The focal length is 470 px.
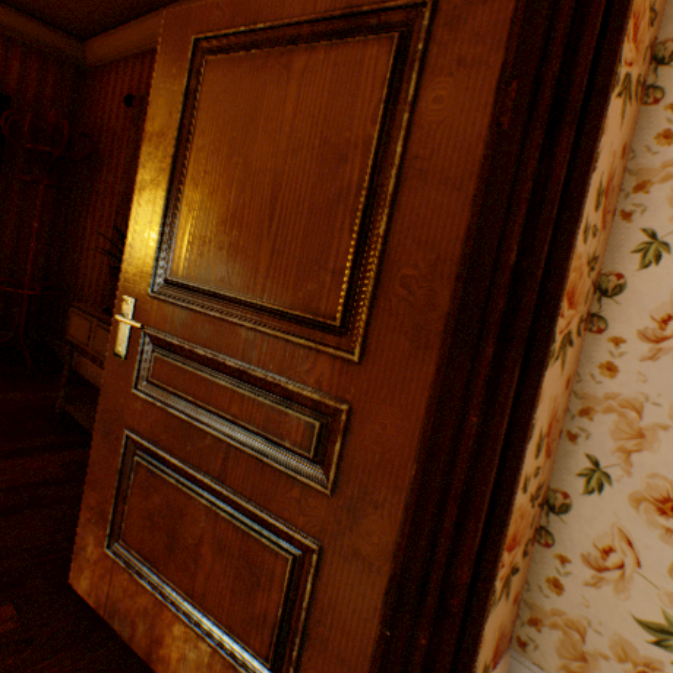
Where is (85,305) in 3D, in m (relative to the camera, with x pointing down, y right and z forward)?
(-0.22, -1.73, 3.05)

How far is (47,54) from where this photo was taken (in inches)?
162

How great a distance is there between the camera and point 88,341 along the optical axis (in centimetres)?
286

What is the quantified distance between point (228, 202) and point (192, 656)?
1.45 metres

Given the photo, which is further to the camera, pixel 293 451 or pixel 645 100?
pixel 645 100

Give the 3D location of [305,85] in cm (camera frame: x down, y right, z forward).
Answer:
(-72, -9, 128)

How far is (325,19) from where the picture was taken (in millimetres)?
1235

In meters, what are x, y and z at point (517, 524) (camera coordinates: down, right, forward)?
(0.59, 0.57, 1.64)

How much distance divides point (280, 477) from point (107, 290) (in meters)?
3.15

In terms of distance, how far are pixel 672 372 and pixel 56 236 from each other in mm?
5178

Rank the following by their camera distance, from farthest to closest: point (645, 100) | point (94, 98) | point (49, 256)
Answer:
point (49, 256)
point (94, 98)
point (645, 100)

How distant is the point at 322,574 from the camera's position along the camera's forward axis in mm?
1304

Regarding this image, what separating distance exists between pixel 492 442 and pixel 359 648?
0.62 meters

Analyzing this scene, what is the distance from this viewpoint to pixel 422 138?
1127 mm

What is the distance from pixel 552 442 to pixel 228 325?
120 centimetres

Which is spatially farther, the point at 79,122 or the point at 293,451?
the point at 79,122

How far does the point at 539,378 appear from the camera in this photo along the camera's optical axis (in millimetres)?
1217

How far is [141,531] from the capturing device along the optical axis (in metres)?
1.66

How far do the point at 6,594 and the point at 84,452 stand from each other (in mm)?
1219

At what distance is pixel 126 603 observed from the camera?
1.72m

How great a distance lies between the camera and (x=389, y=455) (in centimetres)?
120

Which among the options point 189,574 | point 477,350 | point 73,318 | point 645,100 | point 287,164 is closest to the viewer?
point 477,350
